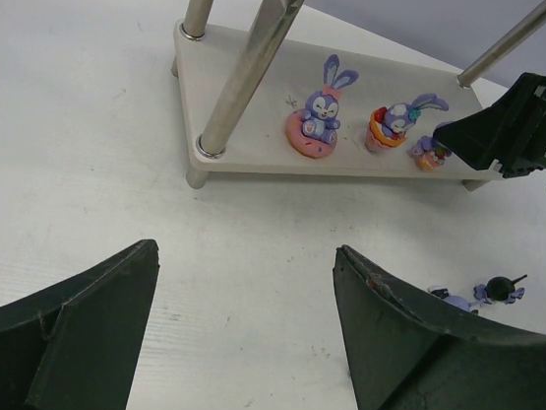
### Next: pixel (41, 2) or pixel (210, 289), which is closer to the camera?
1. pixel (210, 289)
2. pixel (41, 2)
1

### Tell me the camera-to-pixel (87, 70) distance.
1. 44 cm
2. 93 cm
1

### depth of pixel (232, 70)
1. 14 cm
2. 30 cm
2

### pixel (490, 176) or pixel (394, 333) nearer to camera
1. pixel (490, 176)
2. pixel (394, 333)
2

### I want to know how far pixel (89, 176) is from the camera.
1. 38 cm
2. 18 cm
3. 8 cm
1

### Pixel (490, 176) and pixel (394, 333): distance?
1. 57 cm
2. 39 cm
1

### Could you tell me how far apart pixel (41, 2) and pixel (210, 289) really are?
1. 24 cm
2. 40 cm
2

